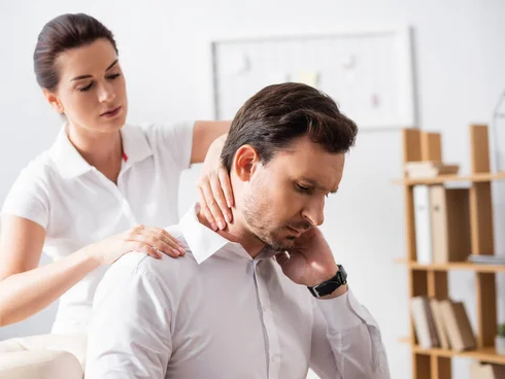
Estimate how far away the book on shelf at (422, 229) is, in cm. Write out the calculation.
Opposite edges: (420, 185), (424, 263)
True size ≈ 34.5 cm
Size in the image = √((424 − 420)² + (263 − 185)²) = 78 px
Focal length ≈ 790 px
Distance = focal length × true size ÷ size in the image = 790 × 34.5 ÷ 78 = 349.4 cm
